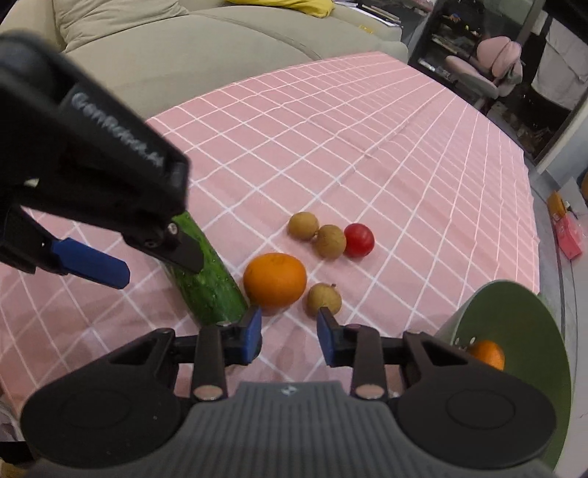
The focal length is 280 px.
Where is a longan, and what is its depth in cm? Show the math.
Location: (324, 298)
Edge pixels: (304, 302), (341, 296)
Size in the image = sqrt((341 - 304)**2 + (302 - 296)**2) = 37 px
True size ~ 2.6 cm
Distance from the camera = focal length * true size / size in the image = 280 * 2.6 / 37 = 19.7 cm
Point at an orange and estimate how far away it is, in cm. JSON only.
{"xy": [275, 279], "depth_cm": 17.2}
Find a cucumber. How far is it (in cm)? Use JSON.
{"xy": [213, 294], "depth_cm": 15.9}
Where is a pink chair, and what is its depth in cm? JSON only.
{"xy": [489, 70], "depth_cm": 132.6}
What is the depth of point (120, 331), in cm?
16.2
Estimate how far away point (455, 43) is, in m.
1.580
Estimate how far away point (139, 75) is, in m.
0.344
